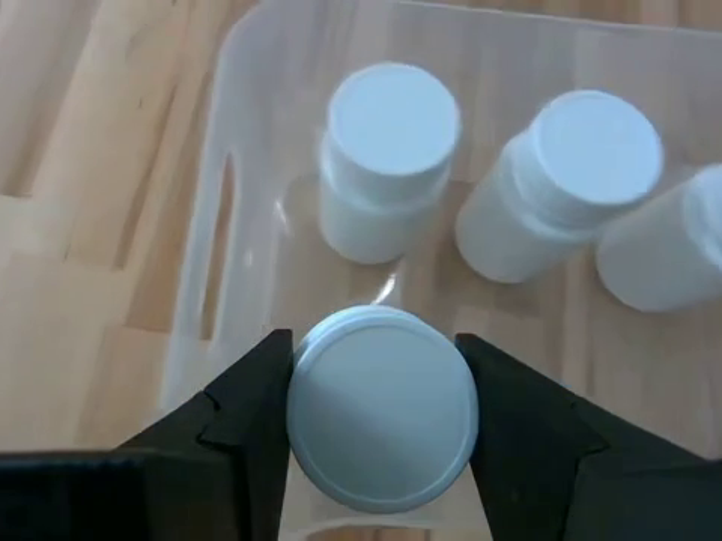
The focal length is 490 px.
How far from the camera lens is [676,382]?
21.4 centimetres

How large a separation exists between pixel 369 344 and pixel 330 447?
2.0 centimetres

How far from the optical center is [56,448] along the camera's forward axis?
0.183 m

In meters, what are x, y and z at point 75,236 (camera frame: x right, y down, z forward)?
(-0.125, -0.015, 0.207)

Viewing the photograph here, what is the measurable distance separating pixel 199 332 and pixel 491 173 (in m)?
0.131

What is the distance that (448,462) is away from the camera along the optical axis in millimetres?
88

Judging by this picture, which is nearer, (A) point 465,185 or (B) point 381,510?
(B) point 381,510

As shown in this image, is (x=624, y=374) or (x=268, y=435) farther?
(x=624, y=374)

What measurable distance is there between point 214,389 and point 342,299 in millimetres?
137

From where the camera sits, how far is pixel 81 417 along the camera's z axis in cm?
18.7

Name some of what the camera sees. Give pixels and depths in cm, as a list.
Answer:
- pill bottle (381, 406): 8.9 cm

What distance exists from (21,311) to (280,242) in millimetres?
112

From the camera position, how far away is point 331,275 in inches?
8.40

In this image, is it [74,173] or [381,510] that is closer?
[381,510]

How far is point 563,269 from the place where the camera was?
0.224m

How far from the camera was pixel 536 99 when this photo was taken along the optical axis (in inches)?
9.85

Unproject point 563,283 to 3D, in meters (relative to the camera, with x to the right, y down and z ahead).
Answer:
(0.090, 0.006, 0.222)

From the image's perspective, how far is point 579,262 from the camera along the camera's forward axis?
0.739ft
